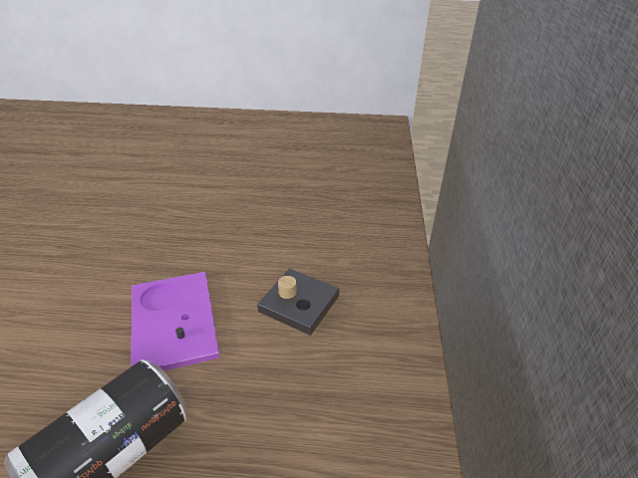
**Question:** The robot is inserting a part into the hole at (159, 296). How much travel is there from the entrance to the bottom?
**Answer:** 5 millimeters

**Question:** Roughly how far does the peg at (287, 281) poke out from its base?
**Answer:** 16 millimeters

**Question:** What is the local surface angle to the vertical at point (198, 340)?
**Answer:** 90°

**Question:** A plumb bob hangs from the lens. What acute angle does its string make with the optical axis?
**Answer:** 50°

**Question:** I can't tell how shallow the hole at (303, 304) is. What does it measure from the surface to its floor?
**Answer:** 9 millimeters

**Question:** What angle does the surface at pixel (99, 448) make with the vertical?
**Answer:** 46°

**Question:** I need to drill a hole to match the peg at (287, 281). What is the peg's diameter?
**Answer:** 20 millimeters

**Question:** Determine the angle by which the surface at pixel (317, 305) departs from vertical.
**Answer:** 90°

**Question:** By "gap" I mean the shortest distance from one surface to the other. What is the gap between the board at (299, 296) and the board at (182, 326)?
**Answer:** 49 millimeters

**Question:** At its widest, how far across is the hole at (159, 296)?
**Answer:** 42 millimeters

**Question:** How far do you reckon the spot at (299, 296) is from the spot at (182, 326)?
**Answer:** 129 millimeters

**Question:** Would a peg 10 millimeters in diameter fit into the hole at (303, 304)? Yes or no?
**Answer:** yes

